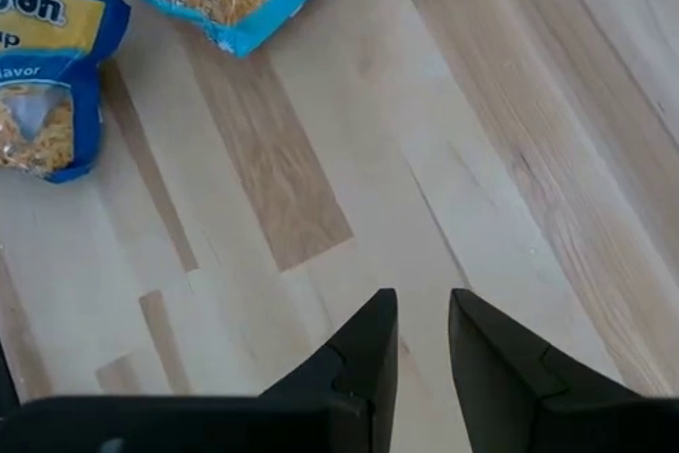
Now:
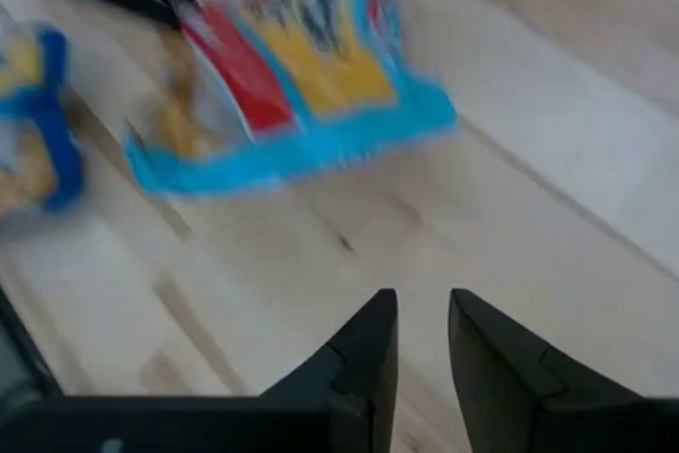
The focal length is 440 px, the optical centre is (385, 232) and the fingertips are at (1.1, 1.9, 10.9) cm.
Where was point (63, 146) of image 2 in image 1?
[88, 124]
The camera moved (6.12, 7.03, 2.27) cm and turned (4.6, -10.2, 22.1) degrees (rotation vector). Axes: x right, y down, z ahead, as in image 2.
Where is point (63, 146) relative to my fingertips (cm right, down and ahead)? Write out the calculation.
Match in image 1: (88, 124)
Lens distortion: small
Corrected for the turn = (88, 124) rotated by (-4.6, 10.2, -22.1) degrees = (181, 261)
Parallax in x = 181 - 63 = 118 px
Pixels from centre = 181 - 385 = -204 px
Depth = (focal length * move right - pixels from centre * move ahead) / parallax = (440 * 6.12 - (-204) * 2.27) / 118 = (2692.8 - (-463.08)) / 118 = 3155.88 / 118 = 26.7 cm
Right of the camera ≈ -19.9 cm
Down from the camera ≈ -5.3 cm
From the fingertips = (right, down, depth) - fingertips = (-19.9, -5.3, 26.7) - (1.1, 1.9, 10.9) = (-21.0, -7.2, 15.8) cm
Between the fingers? no
